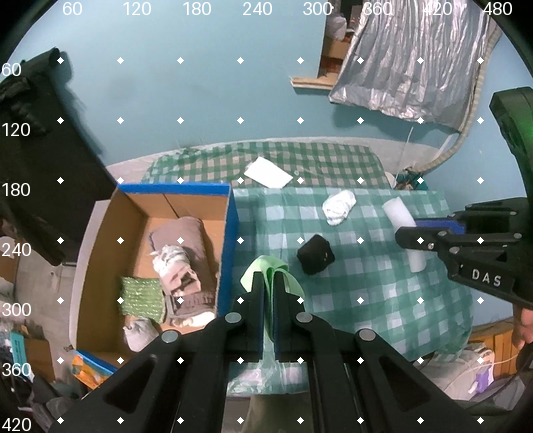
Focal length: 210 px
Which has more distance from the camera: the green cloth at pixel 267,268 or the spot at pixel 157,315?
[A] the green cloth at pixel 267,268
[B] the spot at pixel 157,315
B
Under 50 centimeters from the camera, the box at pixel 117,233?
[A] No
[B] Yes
B
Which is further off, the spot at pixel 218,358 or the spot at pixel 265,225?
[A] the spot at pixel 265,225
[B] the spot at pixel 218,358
A
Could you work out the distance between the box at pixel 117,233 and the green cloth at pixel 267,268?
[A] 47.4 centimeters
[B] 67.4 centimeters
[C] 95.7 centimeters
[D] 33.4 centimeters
D
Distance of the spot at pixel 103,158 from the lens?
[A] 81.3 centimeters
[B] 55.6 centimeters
A
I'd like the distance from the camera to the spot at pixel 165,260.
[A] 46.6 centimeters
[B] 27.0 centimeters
B
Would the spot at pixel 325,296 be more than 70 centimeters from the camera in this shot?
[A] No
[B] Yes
A
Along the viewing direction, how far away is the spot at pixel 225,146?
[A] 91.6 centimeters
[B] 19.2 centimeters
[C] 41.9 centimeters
A
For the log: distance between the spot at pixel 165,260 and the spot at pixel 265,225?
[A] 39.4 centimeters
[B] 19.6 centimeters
B
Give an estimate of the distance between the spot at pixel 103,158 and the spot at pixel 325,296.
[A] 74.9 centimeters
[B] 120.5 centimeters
B
